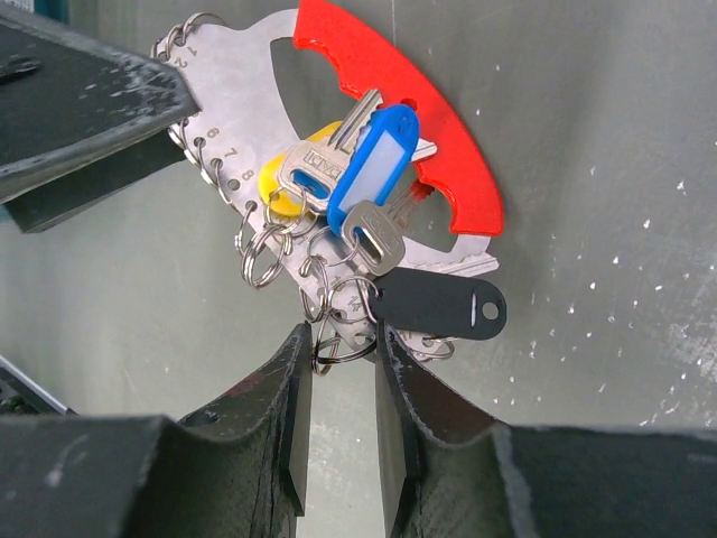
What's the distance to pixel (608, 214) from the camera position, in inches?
approximately 6.0 inches

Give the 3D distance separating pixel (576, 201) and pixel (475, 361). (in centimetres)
approximately 7.7 centimetres

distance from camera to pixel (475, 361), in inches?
approximately 7.4 inches

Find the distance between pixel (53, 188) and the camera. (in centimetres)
approximately 17.2 centimetres

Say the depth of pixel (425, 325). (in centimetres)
approximately 14.7 centimetres

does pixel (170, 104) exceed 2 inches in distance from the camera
yes

